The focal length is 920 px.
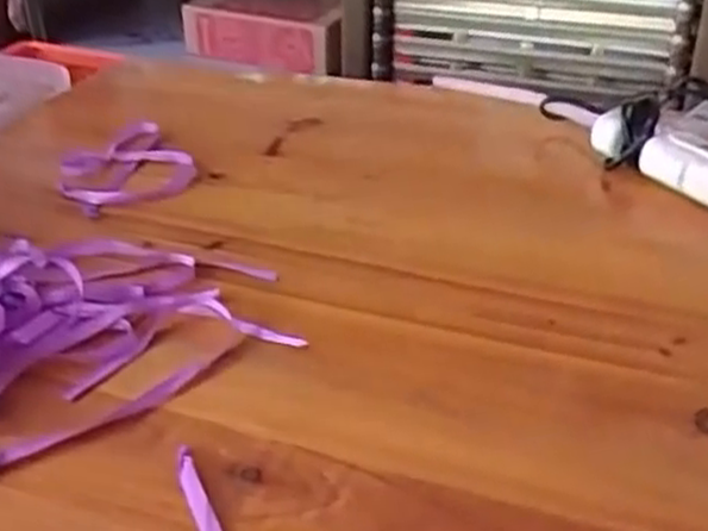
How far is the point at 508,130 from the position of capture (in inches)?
34.93

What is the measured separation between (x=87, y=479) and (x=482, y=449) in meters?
0.21

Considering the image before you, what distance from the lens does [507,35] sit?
1.55 m

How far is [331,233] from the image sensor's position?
0.70 metres

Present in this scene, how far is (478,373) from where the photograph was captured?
54.4cm

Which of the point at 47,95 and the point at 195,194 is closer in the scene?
the point at 195,194

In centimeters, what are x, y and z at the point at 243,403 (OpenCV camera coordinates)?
(-6.2, 7.7, 51.9)

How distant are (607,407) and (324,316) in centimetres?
18.3

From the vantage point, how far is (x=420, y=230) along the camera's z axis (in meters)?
0.67

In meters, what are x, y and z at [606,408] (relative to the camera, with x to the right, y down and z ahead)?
(0.137, 0.078, 0.506)

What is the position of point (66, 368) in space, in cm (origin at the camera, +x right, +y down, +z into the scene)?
(-17.2, 6.1, 54.9)

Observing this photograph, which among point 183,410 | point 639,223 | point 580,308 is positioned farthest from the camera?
point 639,223

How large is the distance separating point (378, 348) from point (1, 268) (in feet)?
0.84

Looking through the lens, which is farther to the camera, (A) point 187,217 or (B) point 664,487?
(A) point 187,217

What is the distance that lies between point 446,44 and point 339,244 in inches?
40.04

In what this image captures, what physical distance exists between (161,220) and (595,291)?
338 millimetres

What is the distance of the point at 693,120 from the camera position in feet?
2.51

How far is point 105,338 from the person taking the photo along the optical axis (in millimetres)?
571

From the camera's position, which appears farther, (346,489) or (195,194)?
(195,194)

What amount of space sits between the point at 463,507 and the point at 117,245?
0.33 m

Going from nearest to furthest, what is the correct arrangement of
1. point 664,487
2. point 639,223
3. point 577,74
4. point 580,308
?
point 664,487, point 580,308, point 639,223, point 577,74

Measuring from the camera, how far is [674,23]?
1.44 metres

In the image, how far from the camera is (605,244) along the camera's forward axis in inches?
25.98
